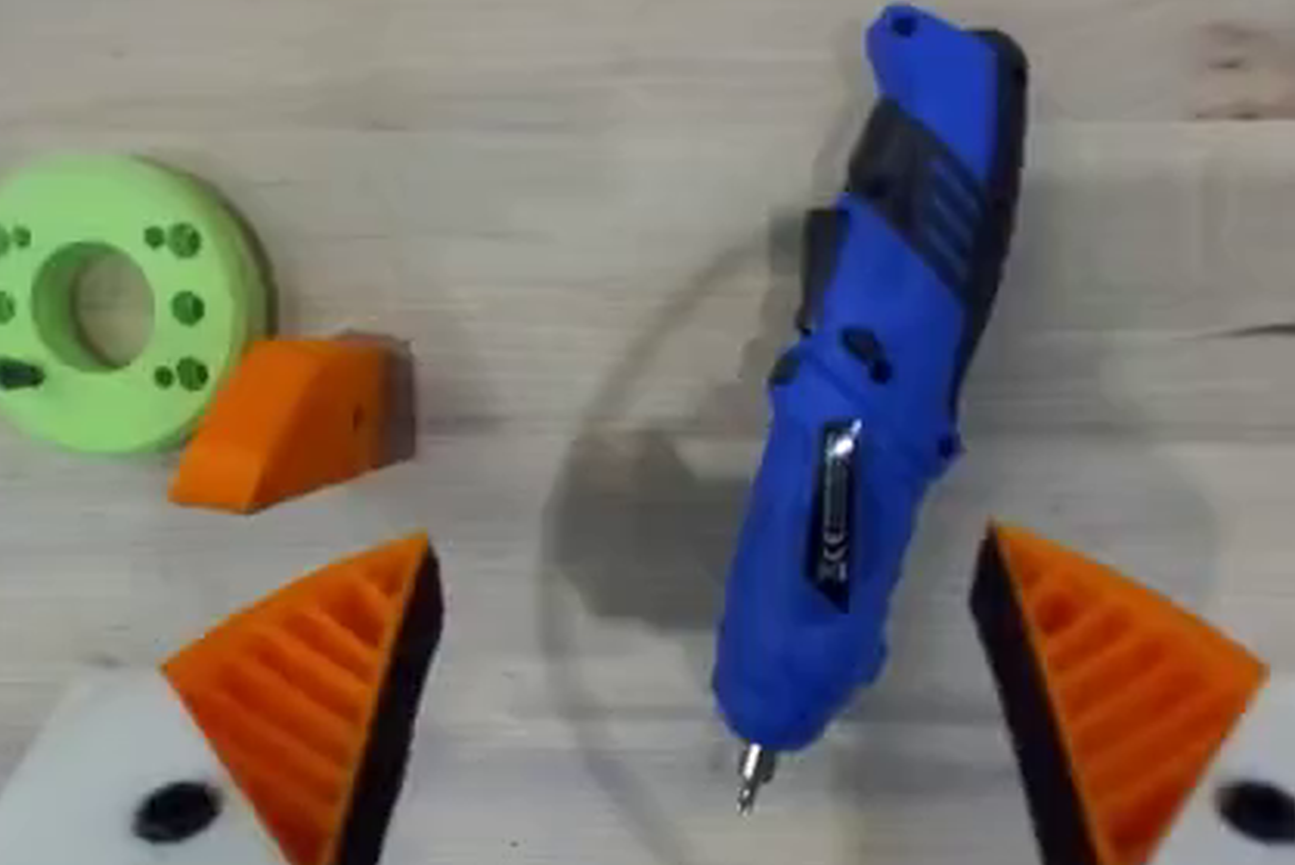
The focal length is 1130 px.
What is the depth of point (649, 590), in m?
0.354
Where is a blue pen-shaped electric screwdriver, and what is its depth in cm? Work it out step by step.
Pixel: (906, 243)
Edges: (769, 394), (956, 439)
Size in the image = √((956 − 769)² + (439 − 394)²) = 192 px
Real size ≈ 5.2 cm
Distance = focal length × real size ÷ size in the image = 1130 × 5.2 ÷ 192 = 30.6 cm
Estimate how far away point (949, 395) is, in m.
0.308
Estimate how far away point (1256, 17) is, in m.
0.318
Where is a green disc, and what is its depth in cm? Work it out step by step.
Pixel: (79, 206)
Edges: (12, 418), (187, 177)
Size in the image = √((187 − 12)² + (418 − 177)²) = 298 px
Real size ≈ 9.0 cm
Distance = focal length × real size ÷ size in the image = 1130 × 9.0 ÷ 298 = 34.1 cm
